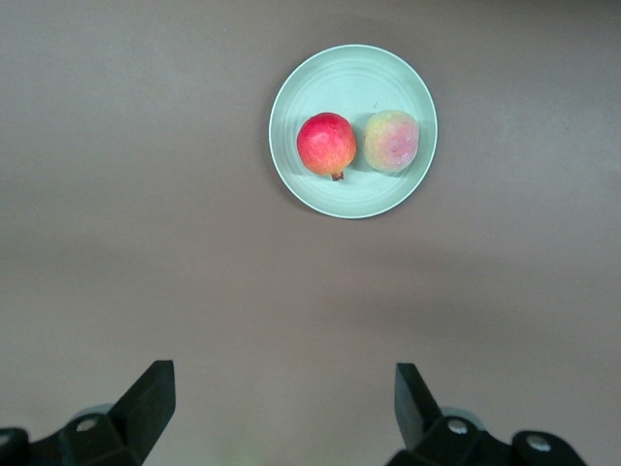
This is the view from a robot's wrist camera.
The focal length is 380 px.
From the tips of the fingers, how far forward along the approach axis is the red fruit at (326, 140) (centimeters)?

30.5 cm

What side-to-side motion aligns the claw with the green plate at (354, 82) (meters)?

right 0.070 m

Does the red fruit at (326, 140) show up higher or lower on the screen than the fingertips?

higher

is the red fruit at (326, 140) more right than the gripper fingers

yes

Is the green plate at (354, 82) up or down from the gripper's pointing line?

up

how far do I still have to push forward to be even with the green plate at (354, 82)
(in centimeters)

36.9 cm

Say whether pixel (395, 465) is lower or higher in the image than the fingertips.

lower

